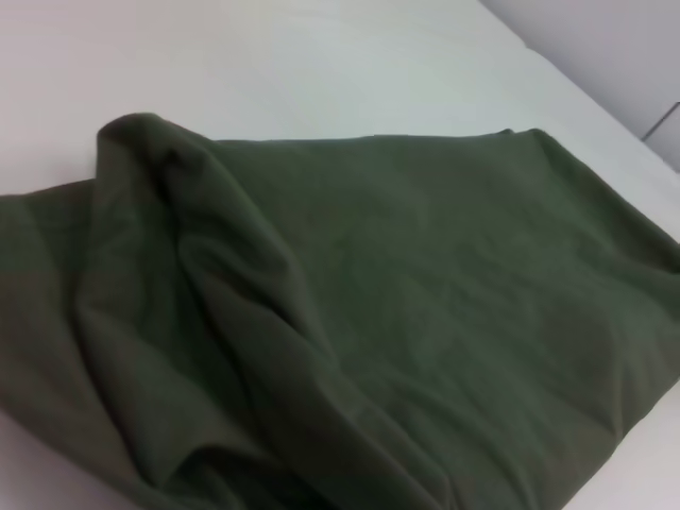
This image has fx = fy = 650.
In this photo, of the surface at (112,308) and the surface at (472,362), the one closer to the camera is the surface at (112,308).
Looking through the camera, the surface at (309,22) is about 55.7 cm away.
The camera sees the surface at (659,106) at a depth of 88.0 cm.
